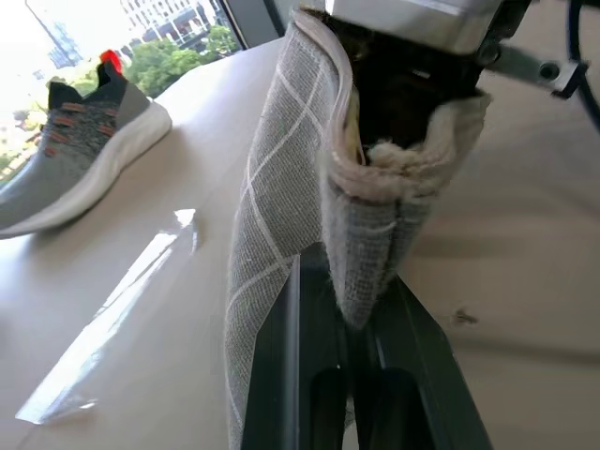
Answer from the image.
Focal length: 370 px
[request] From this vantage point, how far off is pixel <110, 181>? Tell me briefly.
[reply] The depth is 41.5 centimeters.
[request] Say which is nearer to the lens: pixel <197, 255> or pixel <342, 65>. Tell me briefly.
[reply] Pixel <342, 65> is closest.
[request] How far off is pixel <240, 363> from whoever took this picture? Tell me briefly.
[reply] 10.0 centimeters from the camera.
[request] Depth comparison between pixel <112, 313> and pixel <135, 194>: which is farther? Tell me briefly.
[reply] Probably pixel <135, 194>.
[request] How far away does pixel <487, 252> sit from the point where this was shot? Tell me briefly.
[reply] 15.2 centimeters from the camera.
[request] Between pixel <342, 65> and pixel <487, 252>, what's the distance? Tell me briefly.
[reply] I'd say 10.6 centimeters.
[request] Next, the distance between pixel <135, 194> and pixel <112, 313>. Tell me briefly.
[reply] I'd say 17.7 centimeters.
